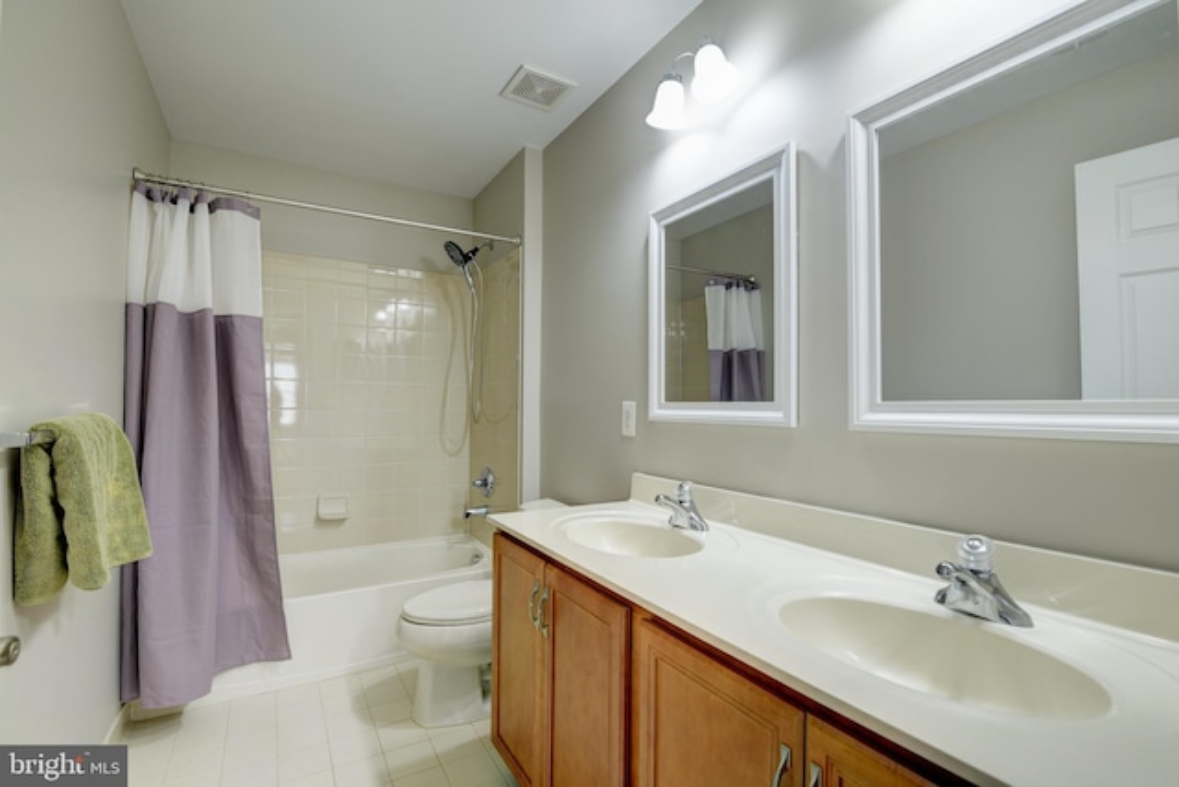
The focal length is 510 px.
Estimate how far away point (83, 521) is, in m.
1.036
